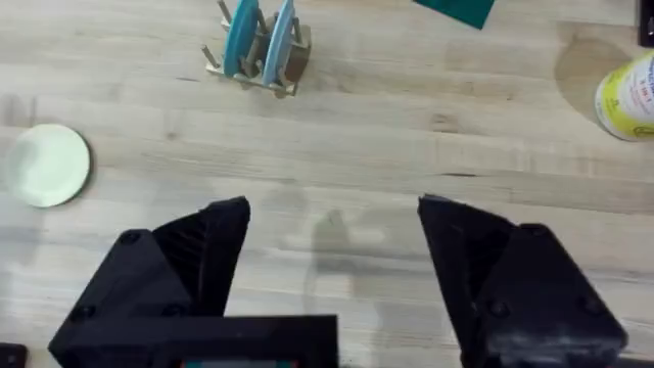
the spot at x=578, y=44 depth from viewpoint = 534 millimeters
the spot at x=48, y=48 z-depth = 540 millimeters
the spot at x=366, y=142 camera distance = 519 millimeters
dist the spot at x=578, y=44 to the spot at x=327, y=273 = 482 millimeters
